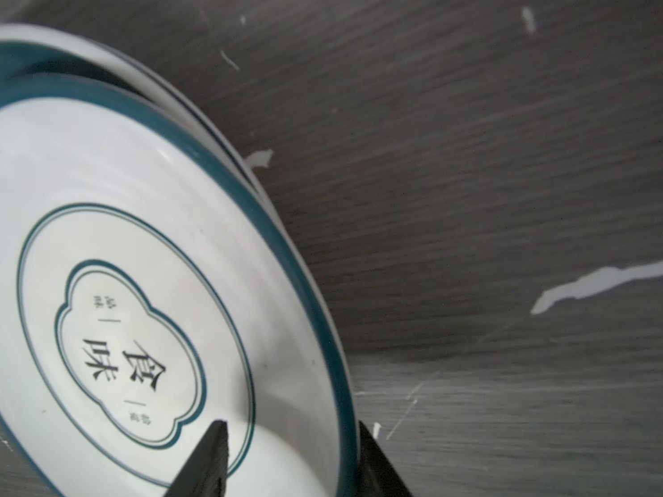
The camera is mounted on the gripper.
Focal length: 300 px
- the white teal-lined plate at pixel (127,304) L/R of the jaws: left
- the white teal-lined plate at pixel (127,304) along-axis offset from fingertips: 3.2 cm
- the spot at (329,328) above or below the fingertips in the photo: above
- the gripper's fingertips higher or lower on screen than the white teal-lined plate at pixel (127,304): lower
